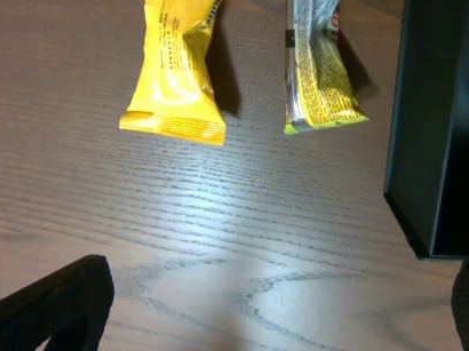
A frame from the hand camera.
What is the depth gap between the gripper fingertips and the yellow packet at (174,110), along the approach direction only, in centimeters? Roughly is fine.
~14cm
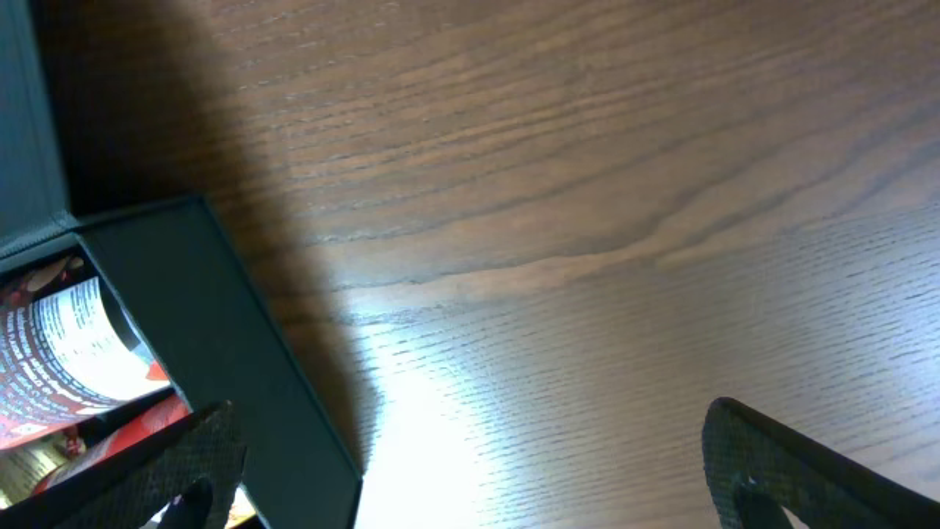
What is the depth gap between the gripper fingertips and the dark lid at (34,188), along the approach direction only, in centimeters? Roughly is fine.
~7cm
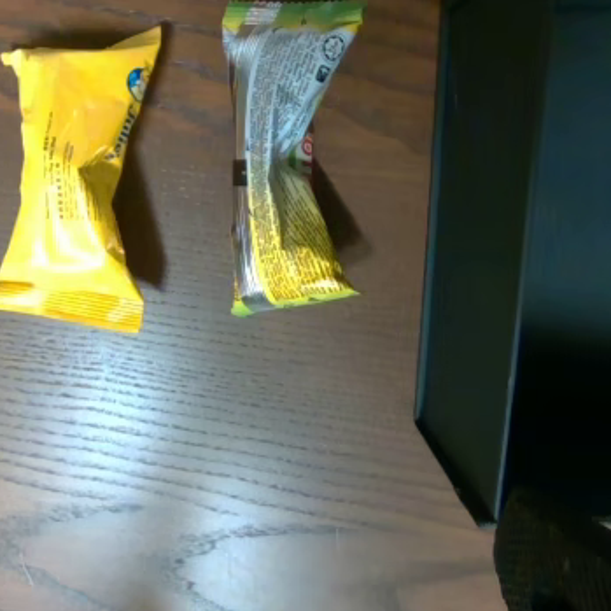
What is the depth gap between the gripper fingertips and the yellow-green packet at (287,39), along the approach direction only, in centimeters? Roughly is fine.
~15cm
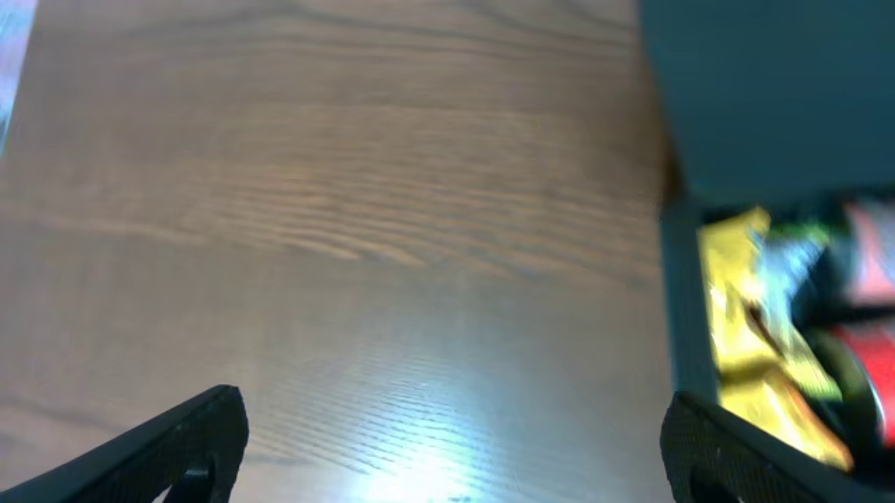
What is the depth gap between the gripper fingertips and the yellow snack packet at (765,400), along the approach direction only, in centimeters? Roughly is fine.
~14cm
